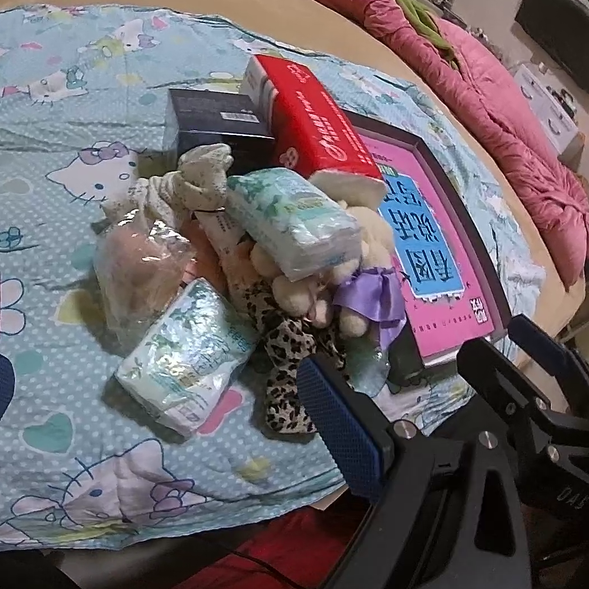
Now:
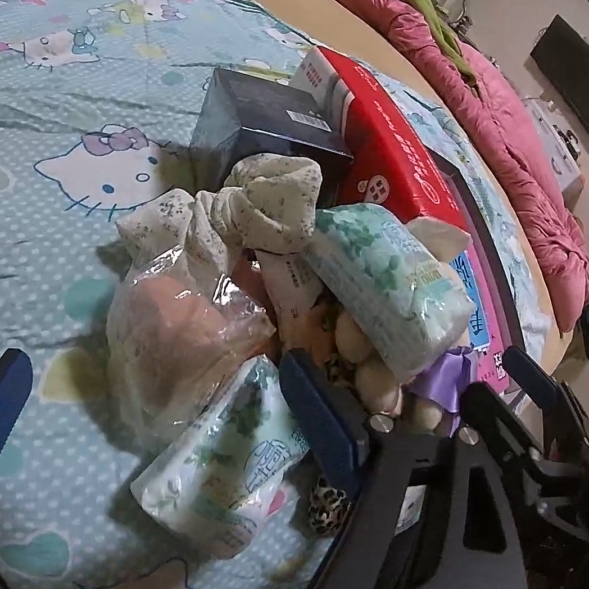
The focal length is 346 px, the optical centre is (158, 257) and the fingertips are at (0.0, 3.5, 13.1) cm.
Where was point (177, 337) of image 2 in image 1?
[132, 259]
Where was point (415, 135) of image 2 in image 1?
[337, 112]
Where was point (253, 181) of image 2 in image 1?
[185, 164]
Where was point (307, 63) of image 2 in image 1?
[248, 70]
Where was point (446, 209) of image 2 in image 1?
[355, 164]
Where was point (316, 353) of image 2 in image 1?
[246, 278]
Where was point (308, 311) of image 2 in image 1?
[235, 247]
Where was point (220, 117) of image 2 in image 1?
[173, 125]
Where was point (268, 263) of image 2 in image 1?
[204, 219]
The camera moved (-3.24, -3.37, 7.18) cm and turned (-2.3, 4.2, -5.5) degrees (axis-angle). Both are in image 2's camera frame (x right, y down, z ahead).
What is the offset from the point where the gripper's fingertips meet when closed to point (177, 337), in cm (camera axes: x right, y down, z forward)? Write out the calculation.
In image 1: (132, 259)
Lens distortion: small
With the camera's turn undone = (132, 259) rotated by (2.3, -4.2, 5.5) degrees = (107, 241)
Parallax in y = 241 − 337 = -96 px
Pixels from centre = 241 − 257 = -16 px
Depth = (focal length × move down − pixels from centre × move ahead) ÷ parallax = (346 × (-3.37) − (-16) × 7.18) ÷ (-96) = (-1166.02 − (-114.88)) ÷ (-96) = -1051.14 ÷ (-96) = 10.9 cm
Right of the camera = (x − centre x) × depth ÷ focal length = (177 − 158) × 10.9 ÷ 346 = 0.6 cm
Down from the camera = (y − centre y) × depth ÷ focal length = (337 − 257) × 10.9 ÷ 346 = 2.5 cm
Offset = (right, down, depth) − fingertips = (0.6, 2.5, 10.9) − (0.0, 3.5, 13.1) = (0.6, -1.0, -2.2) cm
If I closed now, would that point be between the fingertips? maybe
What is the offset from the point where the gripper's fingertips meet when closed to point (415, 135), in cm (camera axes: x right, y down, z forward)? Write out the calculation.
In image 1: (337, 112)
Lens distortion: too large to triangulate
Estimated depth ≈ 17.7 cm
Right of the camera ≈ 17.6 cm
Down from the camera ≈ -8.4 cm
Offset = (right, down, depth) − fingertips = (17.6, -8.4, 17.7) − (0.0, 3.5, 13.1) = (17.6, -11.9, 4.6) cm
If I closed now, would that point be between the fingertips? no
